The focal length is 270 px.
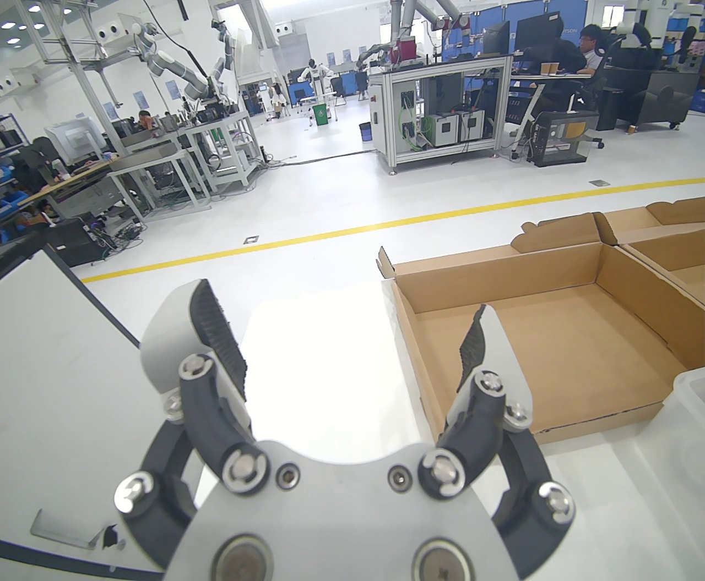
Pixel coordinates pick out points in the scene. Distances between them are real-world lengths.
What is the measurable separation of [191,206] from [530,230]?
3.69m

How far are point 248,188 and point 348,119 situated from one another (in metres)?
3.08

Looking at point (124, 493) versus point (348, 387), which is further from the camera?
point (348, 387)

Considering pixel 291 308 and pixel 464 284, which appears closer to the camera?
pixel 464 284

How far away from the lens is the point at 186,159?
10.214 ft

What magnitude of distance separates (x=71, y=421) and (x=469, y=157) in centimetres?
350.1

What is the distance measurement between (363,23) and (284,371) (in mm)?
6451

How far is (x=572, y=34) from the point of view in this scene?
2.38 m

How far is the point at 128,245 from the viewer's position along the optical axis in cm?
272.0

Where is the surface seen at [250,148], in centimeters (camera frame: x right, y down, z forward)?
(-130.7, -205.5, 362.9)

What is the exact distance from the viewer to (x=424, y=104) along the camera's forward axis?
9.126 feet

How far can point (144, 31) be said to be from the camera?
8.038ft

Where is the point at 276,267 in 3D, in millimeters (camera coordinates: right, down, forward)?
(-475, -191, 1883)

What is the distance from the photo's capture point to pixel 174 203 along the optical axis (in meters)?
3.42

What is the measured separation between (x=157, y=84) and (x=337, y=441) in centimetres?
524.3

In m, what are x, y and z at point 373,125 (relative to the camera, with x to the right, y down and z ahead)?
(0.354, -1.970, 3.007)

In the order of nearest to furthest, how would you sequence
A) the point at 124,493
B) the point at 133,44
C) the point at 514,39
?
the point at 124,493
the point at 514,39
the point at 133,44

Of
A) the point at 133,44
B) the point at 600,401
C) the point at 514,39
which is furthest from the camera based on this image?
the point at 133,44

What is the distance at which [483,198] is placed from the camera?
2129mm

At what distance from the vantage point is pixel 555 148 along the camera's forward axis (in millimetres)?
2394

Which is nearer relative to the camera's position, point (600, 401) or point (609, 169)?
point (600, 401)

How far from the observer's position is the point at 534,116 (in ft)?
8.23

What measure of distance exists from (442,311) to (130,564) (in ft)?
1.80
